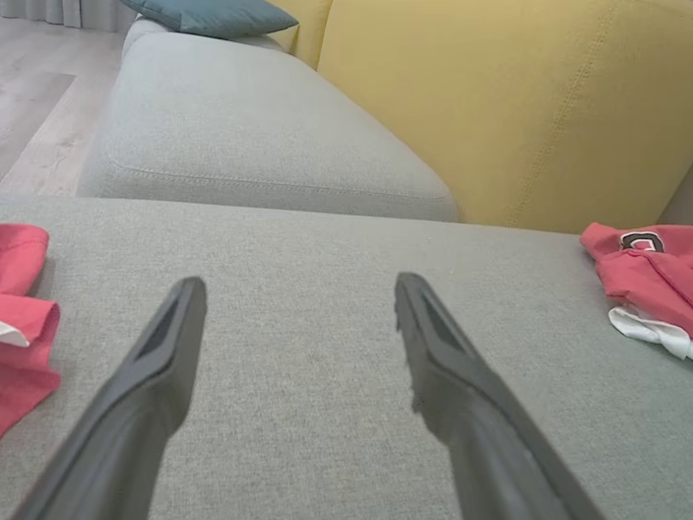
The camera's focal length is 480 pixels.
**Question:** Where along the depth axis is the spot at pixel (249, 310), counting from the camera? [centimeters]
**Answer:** 31.0 cm

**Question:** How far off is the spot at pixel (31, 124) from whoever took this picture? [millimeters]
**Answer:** 1449 mm

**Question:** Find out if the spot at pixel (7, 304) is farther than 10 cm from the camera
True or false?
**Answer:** true

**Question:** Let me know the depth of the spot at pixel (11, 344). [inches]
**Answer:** 8.0 in

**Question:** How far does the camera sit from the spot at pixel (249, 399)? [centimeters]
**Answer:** 25.1 cm

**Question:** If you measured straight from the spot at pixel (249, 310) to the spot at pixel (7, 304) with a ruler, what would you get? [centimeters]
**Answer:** 13.8 cm

